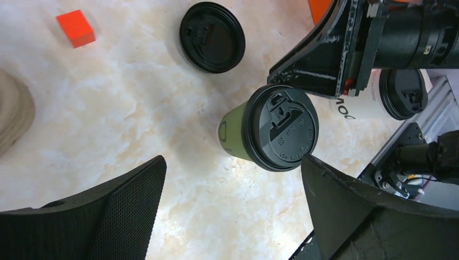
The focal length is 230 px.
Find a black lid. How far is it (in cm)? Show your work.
Pixel: (279, 120)
Endpoints: (275, 171), (285, 85)
Size in the image = √((285 − 275)² + (171 − 85)²) = 87 px
Actual size ≈ 8.5 cm
Depth = focal length × actual size / size in the image = 230 × 8.5 / 87 = 22.5 cm
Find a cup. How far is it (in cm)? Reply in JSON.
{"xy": [392, 98], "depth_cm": 32.3}
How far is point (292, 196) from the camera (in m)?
0.375
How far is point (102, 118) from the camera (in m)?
0.267
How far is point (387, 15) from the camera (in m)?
0.183
